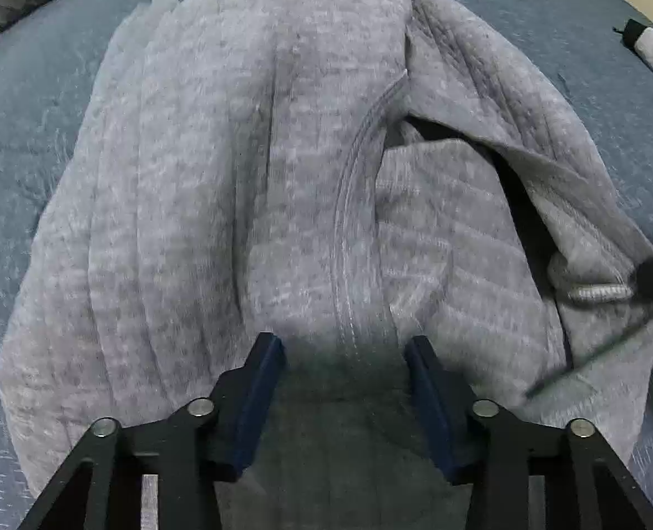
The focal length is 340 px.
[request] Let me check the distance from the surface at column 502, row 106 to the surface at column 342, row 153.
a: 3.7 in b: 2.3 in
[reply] a
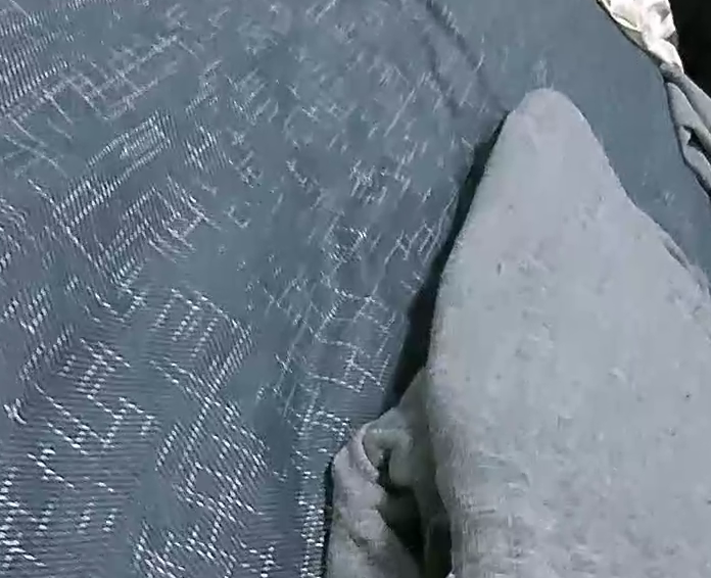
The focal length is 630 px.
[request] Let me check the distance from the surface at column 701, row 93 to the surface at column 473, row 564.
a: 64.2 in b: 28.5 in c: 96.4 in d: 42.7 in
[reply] b
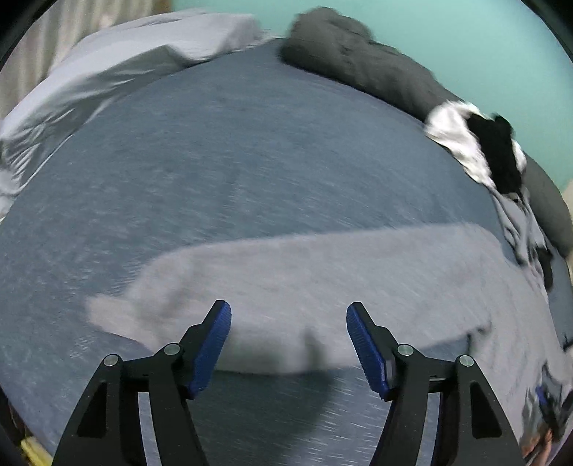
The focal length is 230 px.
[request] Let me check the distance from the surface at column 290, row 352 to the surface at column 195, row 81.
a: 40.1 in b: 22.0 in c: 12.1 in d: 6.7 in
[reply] b
